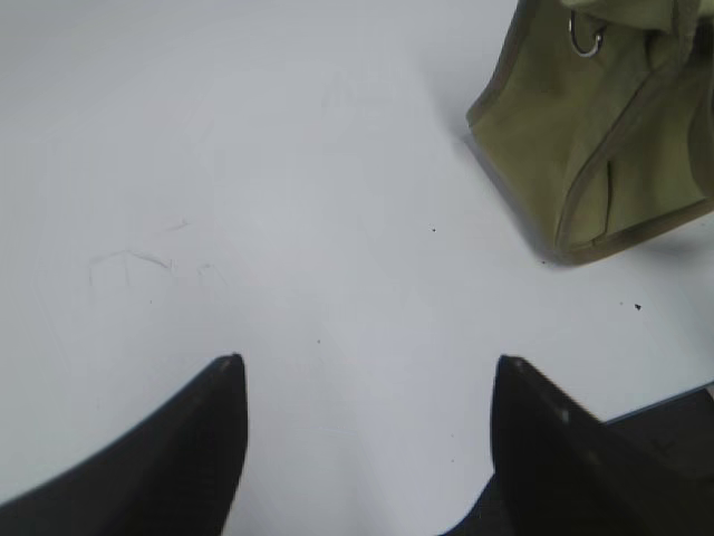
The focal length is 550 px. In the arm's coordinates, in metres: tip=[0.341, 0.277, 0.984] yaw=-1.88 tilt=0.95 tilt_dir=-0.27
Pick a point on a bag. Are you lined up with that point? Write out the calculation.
Bag: pixel (602, 146)
Where the gripper would land if lowered straight down: (383, 529)
Offset right in the picture ≈ 0.134 m
Offset up in the picture ≈ 0.192 m
Picture right, in the arm's axes = (cos(yaw), sin(yaw)) = (cos(-1.88), sin(-1.88)) = (-0.304, -0.953)
Picture up, in the arm's axes = (-sin(yaw), cos(yaw)) = (0.953, -0.304)
Move = offset right × picture right + offset up × picture up = 0.134 × (-0.304, -0.953) + 0.192 × (0.953, -0.304) = (0.142, -0.186) m
Goal = tip + move = (0.341, 0.277) + (0.142, -0.186) = (0.483, 0.091) m
Length of the move = √(0.142² + (-0.186)²) = 0.234 m
Lined up (within 0.02 m)? 0.234 ≥ 0.02, so no
